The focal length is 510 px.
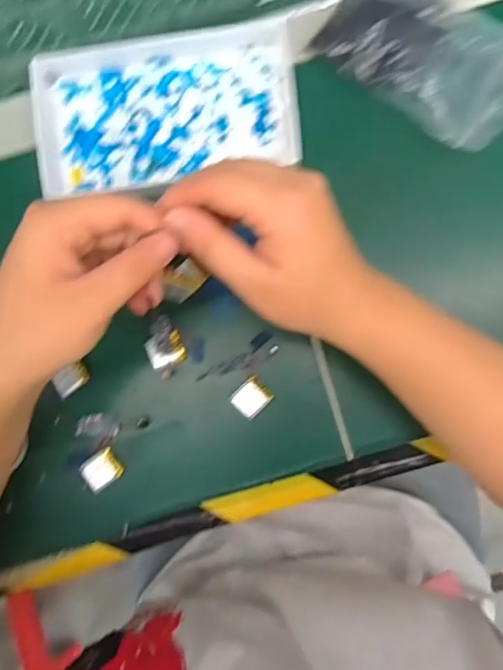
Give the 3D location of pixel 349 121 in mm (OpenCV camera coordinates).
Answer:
(71, -155, 370)

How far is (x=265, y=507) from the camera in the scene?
35.4 centimetres

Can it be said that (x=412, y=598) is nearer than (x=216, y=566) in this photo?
Yes

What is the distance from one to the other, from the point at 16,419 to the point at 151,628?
0.481 feet

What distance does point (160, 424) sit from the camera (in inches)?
14.47

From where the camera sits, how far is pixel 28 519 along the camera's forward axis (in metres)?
0.369

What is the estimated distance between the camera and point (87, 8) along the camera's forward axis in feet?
1.254

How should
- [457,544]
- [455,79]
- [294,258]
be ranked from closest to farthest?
[294,258] → [455,79] → [457,544]

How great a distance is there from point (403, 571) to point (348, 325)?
274mm

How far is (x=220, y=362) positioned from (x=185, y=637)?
0.171m

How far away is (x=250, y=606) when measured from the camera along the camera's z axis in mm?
349

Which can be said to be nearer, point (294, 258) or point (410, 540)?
point (294, 258)

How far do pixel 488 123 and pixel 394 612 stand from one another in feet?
1.039

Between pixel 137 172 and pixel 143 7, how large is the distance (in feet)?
0.420

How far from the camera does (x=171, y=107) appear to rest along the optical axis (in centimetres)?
36.9

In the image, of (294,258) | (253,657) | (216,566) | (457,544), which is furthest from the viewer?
(457,544)

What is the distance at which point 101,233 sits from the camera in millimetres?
255

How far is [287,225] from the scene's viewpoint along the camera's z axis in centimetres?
24.1

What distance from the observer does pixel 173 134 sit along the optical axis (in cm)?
37.0

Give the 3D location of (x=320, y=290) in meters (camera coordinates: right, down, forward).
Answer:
(0.035, -0.022, 0.257)

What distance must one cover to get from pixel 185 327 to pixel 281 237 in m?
0.147

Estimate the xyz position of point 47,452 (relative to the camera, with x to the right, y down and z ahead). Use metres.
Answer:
(-0.147, 0.085, 0.368)

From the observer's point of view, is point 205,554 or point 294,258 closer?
point 294,258
